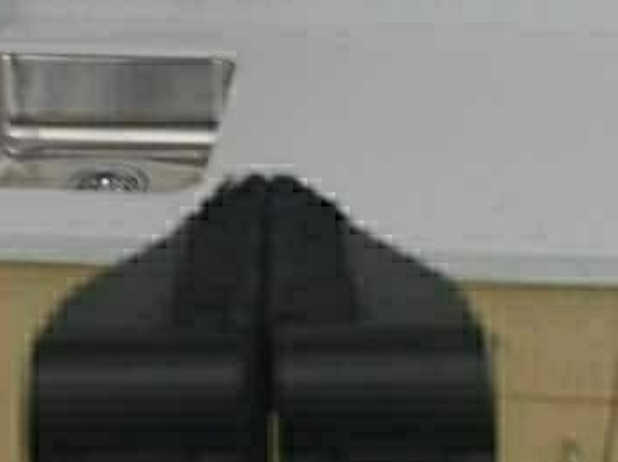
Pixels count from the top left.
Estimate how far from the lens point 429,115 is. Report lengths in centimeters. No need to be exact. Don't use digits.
one hundred twenty-four centimetres

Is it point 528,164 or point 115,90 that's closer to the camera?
point 528,164

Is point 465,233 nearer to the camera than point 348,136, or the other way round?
point 465,233

